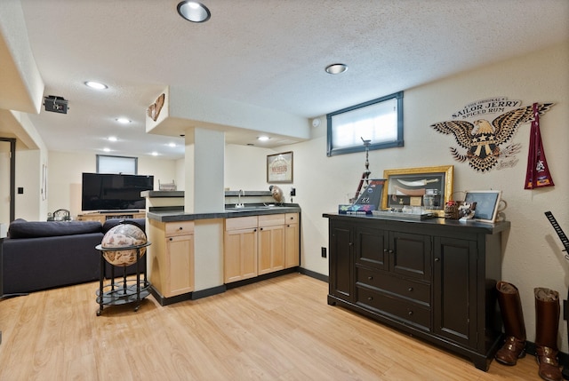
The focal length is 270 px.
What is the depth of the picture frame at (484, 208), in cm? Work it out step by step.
Edges: (464, 200), (500, 200)
True span ≈ 29.7 cm
Apparent span = 500 - 464 = 36 px
Depth = focal length · true span / apparent span = 270 · 29.7 / 36 = 222.8 cm
